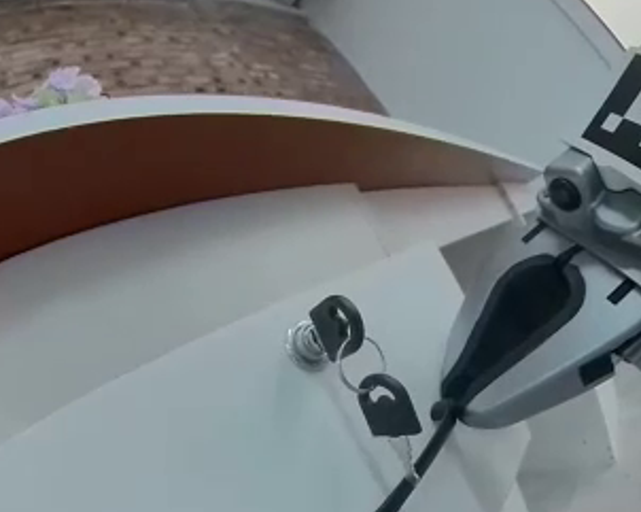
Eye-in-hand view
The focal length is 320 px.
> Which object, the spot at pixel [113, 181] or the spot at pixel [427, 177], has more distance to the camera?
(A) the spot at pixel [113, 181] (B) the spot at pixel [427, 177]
(B) the spot at pixel [427, 177]
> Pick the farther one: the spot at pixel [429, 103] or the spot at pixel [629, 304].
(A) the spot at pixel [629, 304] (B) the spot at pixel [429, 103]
(B) the spot at pixel [429, 103]
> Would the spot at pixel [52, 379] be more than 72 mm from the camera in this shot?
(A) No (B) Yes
(B) Yes
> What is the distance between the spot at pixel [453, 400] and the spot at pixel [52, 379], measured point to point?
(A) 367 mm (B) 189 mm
(B) 189 mm
